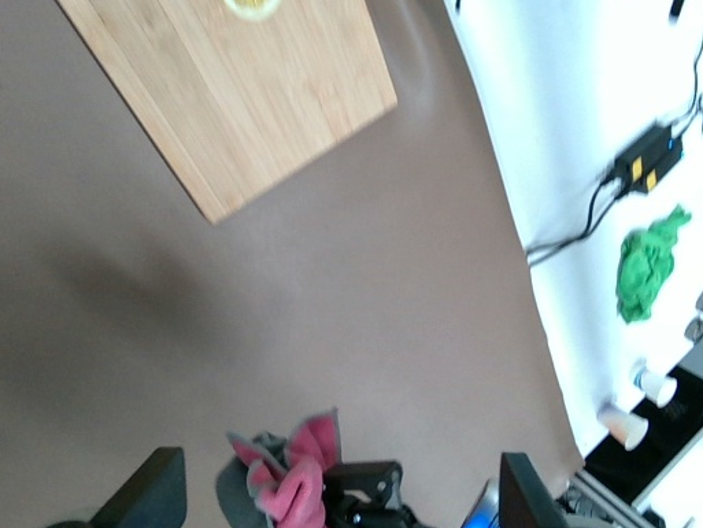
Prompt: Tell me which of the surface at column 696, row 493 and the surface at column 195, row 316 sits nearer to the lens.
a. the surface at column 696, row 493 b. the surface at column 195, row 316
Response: b.

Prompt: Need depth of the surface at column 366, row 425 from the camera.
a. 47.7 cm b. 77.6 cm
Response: b.

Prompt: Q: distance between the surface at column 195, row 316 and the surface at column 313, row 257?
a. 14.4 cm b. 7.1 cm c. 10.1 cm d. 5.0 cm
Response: a.

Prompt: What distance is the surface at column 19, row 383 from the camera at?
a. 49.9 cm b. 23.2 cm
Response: a.

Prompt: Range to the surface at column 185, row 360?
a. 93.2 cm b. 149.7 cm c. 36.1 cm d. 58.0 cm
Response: d.

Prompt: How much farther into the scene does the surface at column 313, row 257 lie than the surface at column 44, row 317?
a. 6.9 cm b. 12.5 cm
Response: b.

